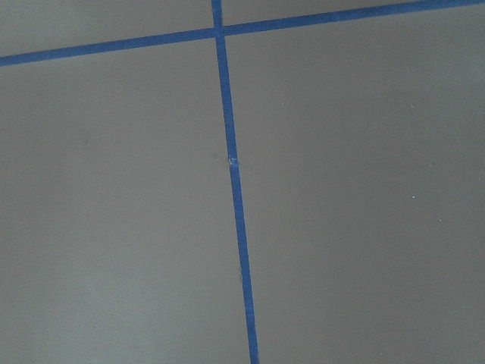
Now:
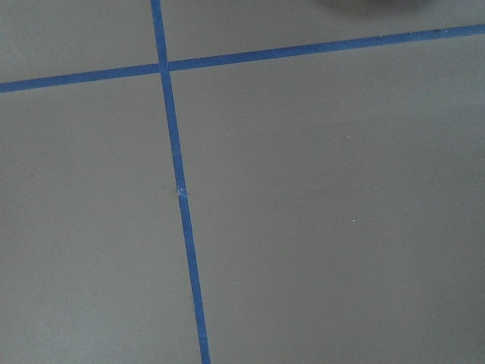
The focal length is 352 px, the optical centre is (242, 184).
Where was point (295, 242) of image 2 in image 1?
[350, 217]
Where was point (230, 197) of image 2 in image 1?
[283, 168]
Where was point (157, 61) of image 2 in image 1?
[212, 26]
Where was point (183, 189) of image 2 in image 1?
[234, 158]
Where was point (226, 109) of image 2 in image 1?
[282, 76]
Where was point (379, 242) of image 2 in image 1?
[440, 221]
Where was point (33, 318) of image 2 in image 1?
[85, 282]
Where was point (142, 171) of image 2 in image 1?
[193, 139]
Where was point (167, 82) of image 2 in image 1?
[222, 47]
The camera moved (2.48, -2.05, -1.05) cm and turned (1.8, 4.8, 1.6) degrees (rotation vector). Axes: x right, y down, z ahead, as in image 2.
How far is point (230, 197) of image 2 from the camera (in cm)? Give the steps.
Same point in image 1: (283, 168)
Lens distortion: small
Corrected for the turn = (283, 168) rotated by (-1.8, -4.8, -1.6) degrees = (253, 178)
Shift in x = 253 - 230 = 23 px
Pixels from centre = 253 - 242 = 11 px
Depth = (focal length · move right - pixels from centre · move ahead) / shift = (352 · 2.48 - 11 · (-1.05)) / 23 = (872.96 - (-11.55)) / 23 = 884.51 / 23 = 38.5 cm
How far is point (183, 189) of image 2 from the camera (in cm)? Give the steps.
Same point in image 1: (234, 158)
Lens distortion: small
Corrected for the turn = (234, 158) rotated by (-1.8, -4.8, -1.6) degrees = (204, 170)
Shift in x = 204 - 183 = 21 px
Pixels from centre = 204 - 242 = -38 px
Depth = (focal length · move right - pixels from centre · move ahead) / shift = (352 · 2.48 - (-38) · (-1.05)) / 21 = (872.96 - 39.9) / 21 = 833.06 / 21 = 39.7 cm
